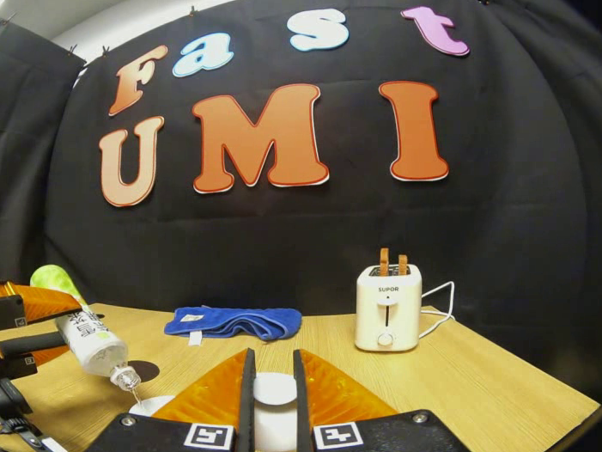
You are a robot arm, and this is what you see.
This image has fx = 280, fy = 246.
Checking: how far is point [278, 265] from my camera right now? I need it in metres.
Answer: Approximately 0.683 m.
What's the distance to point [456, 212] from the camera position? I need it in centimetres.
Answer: Its depth is about 58.3 cm.
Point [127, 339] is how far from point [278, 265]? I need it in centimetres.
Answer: 44.0 cm
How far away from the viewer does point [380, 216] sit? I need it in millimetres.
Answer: 629 mm from the camera.
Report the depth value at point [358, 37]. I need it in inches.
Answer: That's 23.9 in.
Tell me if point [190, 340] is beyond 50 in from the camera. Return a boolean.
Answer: false
